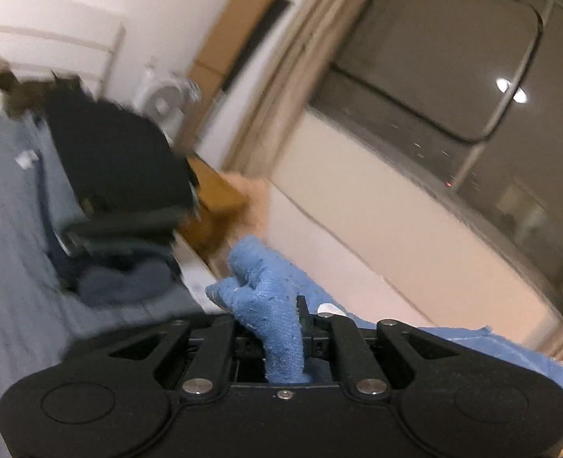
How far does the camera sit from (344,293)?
120.6 centimetres

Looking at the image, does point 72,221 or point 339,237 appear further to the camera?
point 339,237

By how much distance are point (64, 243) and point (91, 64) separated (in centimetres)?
119.6

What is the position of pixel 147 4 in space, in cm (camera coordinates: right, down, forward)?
(-70.0, -115.8, 109.0)

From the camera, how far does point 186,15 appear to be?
129.5cm

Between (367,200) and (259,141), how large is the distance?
1.755ft

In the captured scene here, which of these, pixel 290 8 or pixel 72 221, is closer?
pixel 72 221

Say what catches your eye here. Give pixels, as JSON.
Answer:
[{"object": "blue cloth", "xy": [277, 316]}]

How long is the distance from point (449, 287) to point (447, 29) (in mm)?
1125

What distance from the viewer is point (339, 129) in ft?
3.90

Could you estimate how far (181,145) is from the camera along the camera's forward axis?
1.48 metres

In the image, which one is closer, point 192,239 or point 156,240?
point 156,240

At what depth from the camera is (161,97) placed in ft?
4.14

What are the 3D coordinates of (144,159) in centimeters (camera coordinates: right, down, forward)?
(-23.1, -11.7, 45.2)

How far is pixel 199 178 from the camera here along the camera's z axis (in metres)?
1.10

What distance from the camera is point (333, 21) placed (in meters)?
1.01

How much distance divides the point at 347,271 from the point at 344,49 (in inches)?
40.50

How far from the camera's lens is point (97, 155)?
0.39m
